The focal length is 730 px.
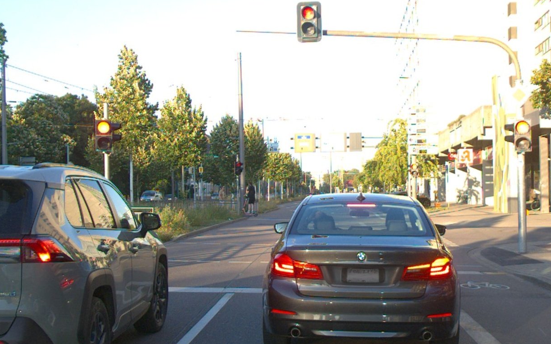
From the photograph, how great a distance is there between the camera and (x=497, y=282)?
39.8 ft

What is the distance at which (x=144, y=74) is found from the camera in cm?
2819

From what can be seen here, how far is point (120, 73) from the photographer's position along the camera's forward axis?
2845 cm

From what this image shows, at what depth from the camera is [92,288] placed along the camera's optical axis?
5082 mm

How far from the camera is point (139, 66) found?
28.5 metres

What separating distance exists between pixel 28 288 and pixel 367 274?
2.85 metres

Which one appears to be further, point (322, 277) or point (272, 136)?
point (272, 136)

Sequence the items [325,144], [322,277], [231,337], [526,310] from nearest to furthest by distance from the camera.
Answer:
[322,277], [231,337], [526,310], [325,144]

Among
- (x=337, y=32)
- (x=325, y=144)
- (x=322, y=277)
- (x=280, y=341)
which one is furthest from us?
(x=325, y=144)

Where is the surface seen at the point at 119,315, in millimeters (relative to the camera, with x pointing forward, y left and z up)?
(5885, 1255, -1105)

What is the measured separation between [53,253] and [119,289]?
1.49m

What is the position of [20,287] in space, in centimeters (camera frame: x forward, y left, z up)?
(434, 150, -65)

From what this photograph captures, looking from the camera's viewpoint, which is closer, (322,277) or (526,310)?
(322,277)

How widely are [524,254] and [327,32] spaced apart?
704cm

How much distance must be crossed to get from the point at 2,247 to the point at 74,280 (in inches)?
20.9

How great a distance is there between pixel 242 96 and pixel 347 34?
2888cm

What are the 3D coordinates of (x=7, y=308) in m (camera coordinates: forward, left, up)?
(4.32, 1.57, -0.77)

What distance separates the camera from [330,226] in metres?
6.35

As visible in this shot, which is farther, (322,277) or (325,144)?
(325,144)

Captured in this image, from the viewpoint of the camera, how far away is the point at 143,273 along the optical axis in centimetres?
680

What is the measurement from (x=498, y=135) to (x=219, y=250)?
31000mm

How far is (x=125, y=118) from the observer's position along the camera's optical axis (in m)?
28.0

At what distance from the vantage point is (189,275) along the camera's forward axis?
13.0m
